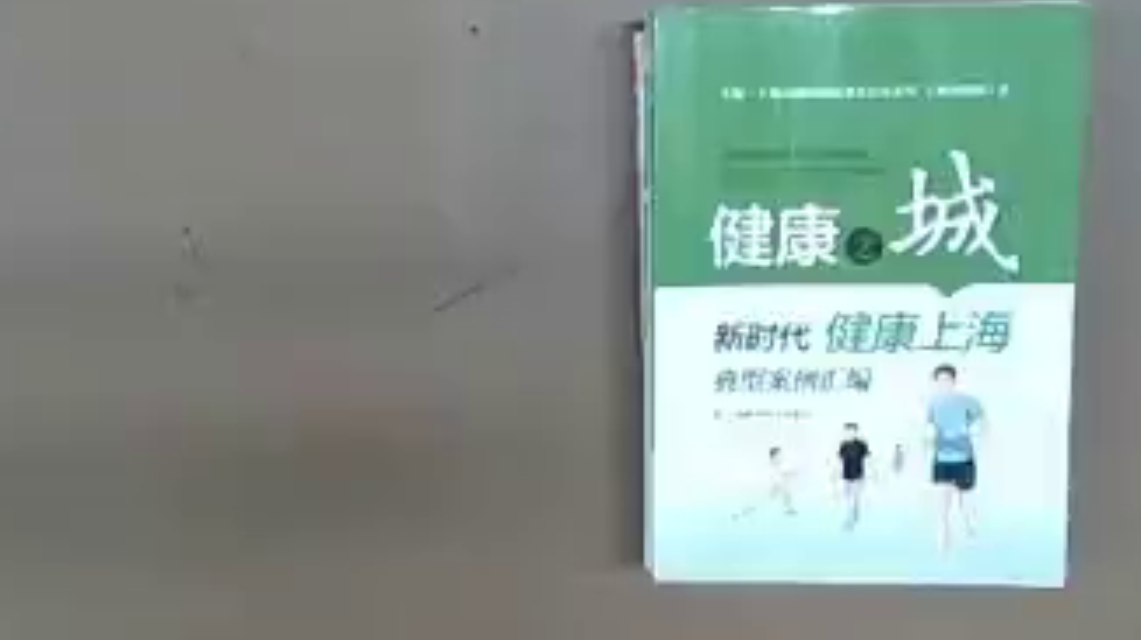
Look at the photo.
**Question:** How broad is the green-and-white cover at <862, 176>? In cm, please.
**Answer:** It measures about 17.3 cm.

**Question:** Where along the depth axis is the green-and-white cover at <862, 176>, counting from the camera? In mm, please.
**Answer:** 548 mm from the camera.

